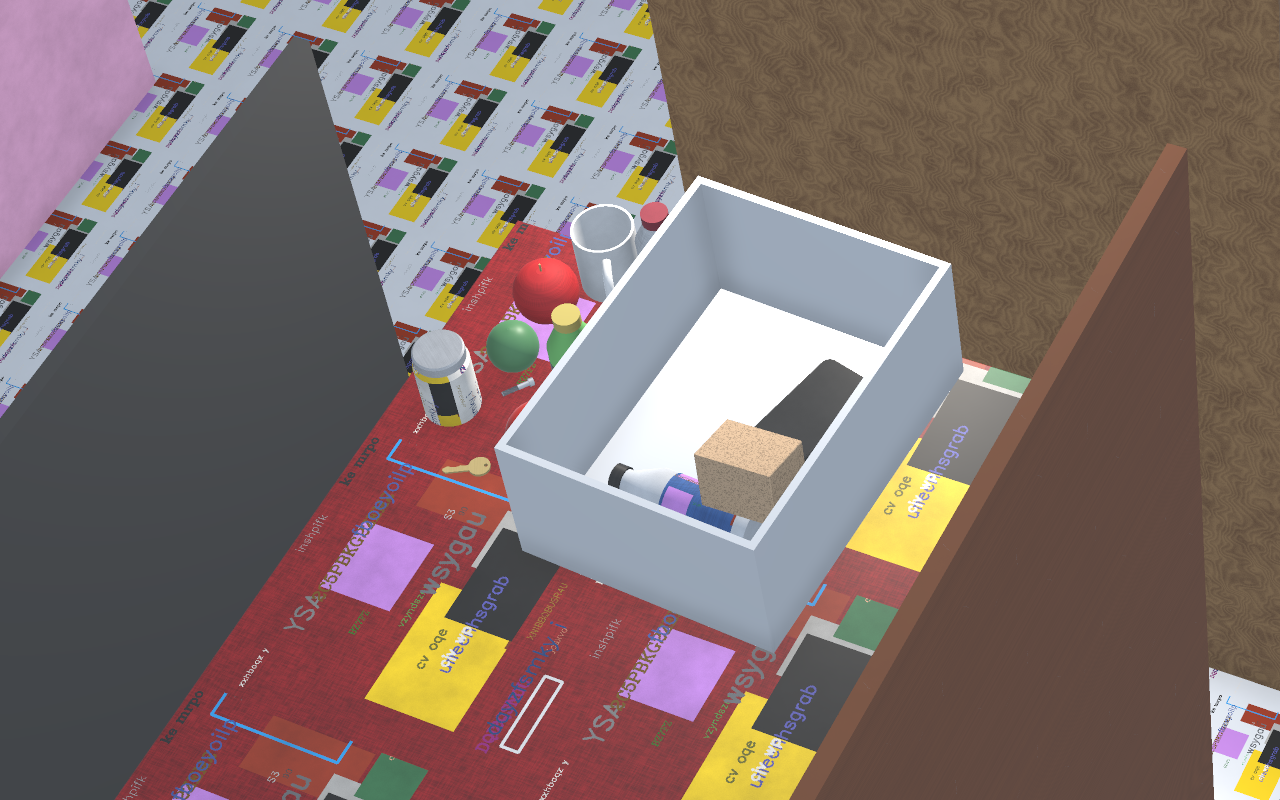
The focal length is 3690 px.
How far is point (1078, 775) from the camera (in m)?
3.76
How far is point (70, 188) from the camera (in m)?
5.54
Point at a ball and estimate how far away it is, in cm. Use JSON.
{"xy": [512, 346], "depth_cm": 390.2}
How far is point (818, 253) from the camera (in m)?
3.83
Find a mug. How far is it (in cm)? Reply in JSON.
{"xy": [603, 247], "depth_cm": 401.7}
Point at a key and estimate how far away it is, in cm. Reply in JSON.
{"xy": [471, 467], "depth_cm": 386.5}
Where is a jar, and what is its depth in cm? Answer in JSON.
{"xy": [445, 378], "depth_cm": 384.7}
